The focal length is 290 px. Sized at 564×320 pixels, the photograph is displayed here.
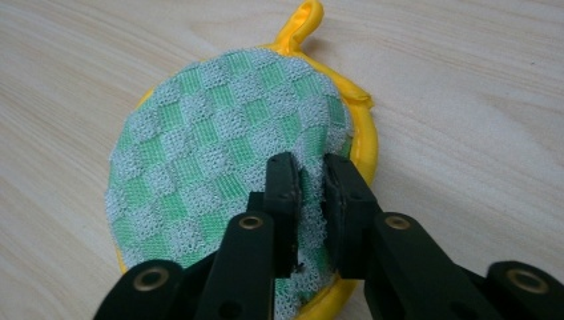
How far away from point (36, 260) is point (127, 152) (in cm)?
10.8

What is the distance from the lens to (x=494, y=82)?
125 millimetres

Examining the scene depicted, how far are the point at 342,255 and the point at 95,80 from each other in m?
0.184

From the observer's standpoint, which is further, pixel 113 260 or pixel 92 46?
pixel 92 46

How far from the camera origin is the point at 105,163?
16.1 centimetres

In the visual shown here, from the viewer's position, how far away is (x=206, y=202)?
95mm

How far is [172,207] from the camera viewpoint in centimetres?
9.7

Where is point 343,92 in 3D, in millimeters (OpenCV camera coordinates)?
(25, -26, 115)

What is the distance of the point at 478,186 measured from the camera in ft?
0.381

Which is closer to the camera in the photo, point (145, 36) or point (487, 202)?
point (487, 202)

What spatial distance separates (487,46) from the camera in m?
0.129

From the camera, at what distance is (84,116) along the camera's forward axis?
0.571ft

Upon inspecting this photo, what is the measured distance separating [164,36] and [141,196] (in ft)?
0.387

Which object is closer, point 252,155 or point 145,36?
point 252,155

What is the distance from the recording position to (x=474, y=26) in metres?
0.133

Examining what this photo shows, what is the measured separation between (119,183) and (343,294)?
0.086 metres

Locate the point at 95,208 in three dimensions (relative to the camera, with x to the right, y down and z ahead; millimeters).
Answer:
(-101, 27, 155)

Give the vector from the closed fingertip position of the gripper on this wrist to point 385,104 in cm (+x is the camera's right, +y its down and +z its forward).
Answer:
(3.9, -3.2, 2.1)

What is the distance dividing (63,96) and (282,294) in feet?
0.618

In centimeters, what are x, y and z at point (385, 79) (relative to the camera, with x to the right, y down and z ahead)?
(4.9, -3.8, 13.6)

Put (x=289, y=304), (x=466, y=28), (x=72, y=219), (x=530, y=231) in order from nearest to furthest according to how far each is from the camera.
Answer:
(x=289, y=304) → (x=530, y=231) → (x=466, y=28) → (x=72, y=219)

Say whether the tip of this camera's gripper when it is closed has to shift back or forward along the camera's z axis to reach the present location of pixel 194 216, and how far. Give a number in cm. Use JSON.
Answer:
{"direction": "back", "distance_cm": 1.8}

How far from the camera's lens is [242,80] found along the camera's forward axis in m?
0.105

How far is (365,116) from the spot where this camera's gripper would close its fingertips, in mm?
35

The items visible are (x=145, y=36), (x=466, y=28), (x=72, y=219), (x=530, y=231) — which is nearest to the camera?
(x=530, y=231)

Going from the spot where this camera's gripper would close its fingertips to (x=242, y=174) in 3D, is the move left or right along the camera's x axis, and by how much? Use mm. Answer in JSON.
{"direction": "left", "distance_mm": 22}

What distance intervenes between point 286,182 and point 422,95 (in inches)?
3.45
